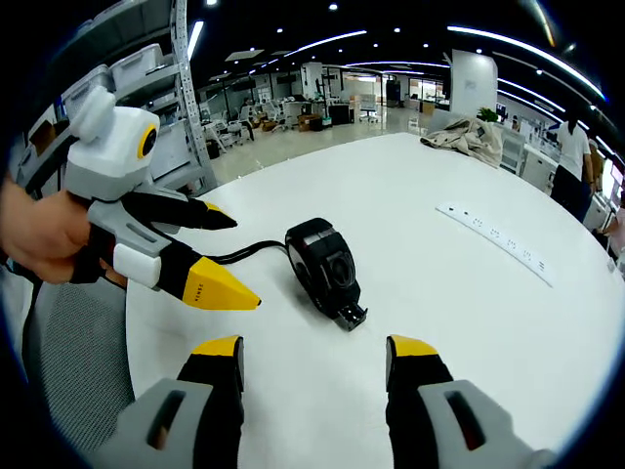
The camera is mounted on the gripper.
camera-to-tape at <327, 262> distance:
18 centimeters
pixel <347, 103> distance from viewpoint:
443 centimeters
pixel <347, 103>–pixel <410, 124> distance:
170 centimeters
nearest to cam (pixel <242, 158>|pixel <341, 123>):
Pixel <242, 158>
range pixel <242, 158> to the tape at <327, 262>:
351 centimeters
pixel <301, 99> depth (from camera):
427 centimeters
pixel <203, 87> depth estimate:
399 centimeters
